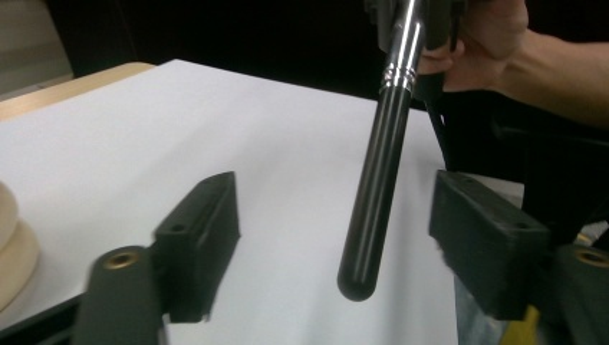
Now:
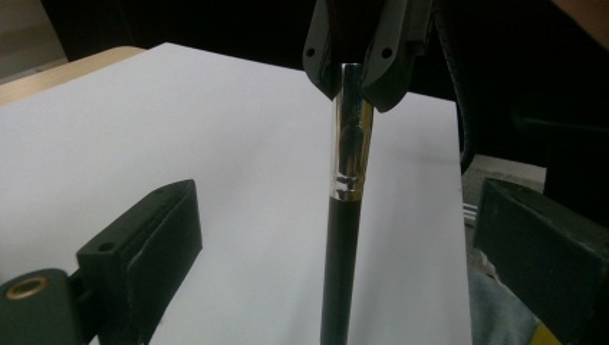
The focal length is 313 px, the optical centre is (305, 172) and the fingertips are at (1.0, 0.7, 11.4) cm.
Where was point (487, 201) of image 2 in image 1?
[450, 167]
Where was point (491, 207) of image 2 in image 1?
[454, 161]
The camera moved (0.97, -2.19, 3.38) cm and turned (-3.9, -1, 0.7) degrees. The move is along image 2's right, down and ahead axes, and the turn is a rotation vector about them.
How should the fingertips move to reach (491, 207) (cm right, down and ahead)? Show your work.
Same point in image 1: (454, 161)
Lens distortion: small
With the camera's turn undone = (454, 161) rotated by (3.9, 1, -0.7) degrees = (461, 138)
Disparity in y = 138 − 207 = -69 px
Pixels from centre = 138 − 172 = -34 px
Depth = (focal length × move down − pixels from centre × move ahead) / disparity = (313 × (-2.19) − (-34) × 3.38) / (-69) = (-685.47 − (-114.92)) / (-69) = -570.55 / (-69) = 8.3 cm
Right of the camera = (x − centre x) × depth / focal length = (491 − 305) × 8.3 / 313 = 4.9 cm
Down from the camera = (y − centre y) × depth / focal length = (207 − 172) × 8.3 / 313 = 0.9 cm
From the fingertips = (right, down, depth) − fingertips = (4.9, 0.9, 8.3) − (1.0, 0.7, 11.4) = (3.9, 0.2, -3.1) cm
If I closed now, would that point be between the fingertips? maybe
